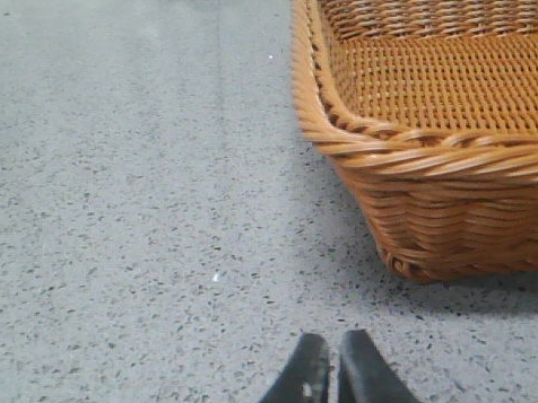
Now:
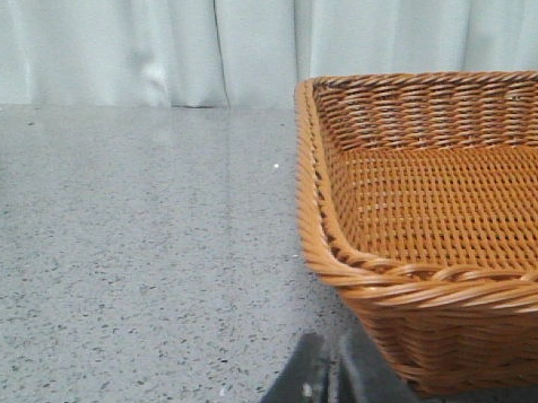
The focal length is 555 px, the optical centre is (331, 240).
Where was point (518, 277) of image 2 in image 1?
[536, 142]
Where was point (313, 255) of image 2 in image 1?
[309, 123]
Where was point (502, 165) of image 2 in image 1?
[514, 54]
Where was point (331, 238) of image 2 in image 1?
[329, 106]
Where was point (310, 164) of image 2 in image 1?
[305, 36]
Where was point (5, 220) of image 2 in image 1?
out of view
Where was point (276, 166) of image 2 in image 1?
[270, 57]
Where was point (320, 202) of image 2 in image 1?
[317, 73]
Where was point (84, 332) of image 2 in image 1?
[68, 220]
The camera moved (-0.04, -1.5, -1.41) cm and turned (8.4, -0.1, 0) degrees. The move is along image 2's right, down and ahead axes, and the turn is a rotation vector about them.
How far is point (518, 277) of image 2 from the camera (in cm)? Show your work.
In image 1: (536, 142)
Lens distortion: small
With the camera's turn undone = (536, 142) rotated by (-8.4, 0.1, 0) degrees = (534, 224)
Parallax in y = 224 − 277 = -53 px
Pixels from centre = 224 − 240 = -16 px
Depth = (focal length × move down − pixels from centre × move ahead) / parallax = (555 × (-1.5) − (-16) × (-1.41)) / (-53) = (-832.5 − 22.56) / (-53) = -855.06 / (-53) = 16.1 cm
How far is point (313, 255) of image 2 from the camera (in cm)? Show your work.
In image 1: (309, 123)
Lens distortion: small
With the camera's turn undone = (309, 123) rotated by (-8.4, 0.1, 0) degrees = (310, 206)
Parallax in y = 206 − 255 = -49 px
Pixels from centre = 206 − 240 = -34 px
Depth = (focal length × move down − pixels from centre × move ahead) / parallax = (555 × (-1.5) − (-34) × (-1.41)) / (-49) = (-832.5 − 47.94) / (-49) = -880.44 / (-49) = 18.0 cm
